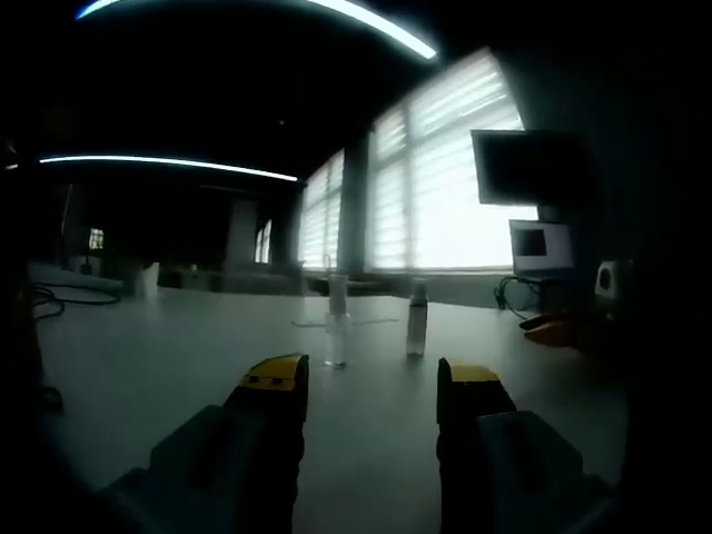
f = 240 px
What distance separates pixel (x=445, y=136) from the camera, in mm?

1410 mm

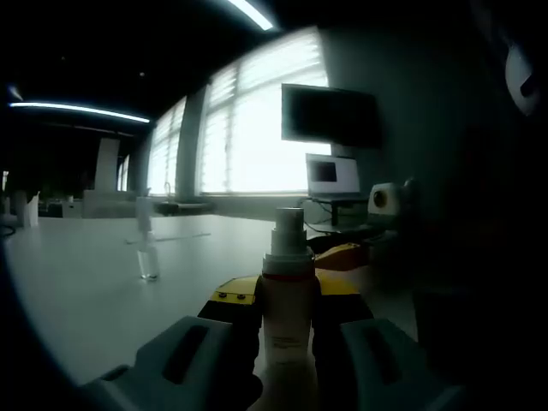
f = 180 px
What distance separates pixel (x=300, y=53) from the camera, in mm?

1430 mm

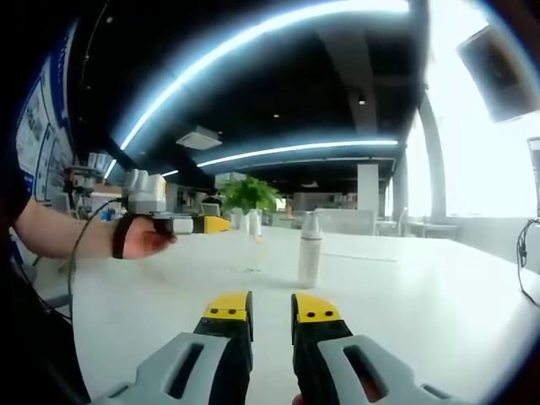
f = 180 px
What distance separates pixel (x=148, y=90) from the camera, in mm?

1896 mm

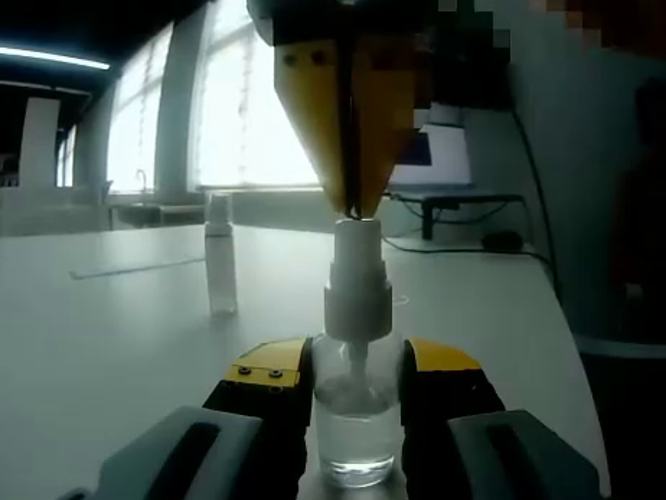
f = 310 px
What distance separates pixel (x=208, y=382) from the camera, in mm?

183 mm

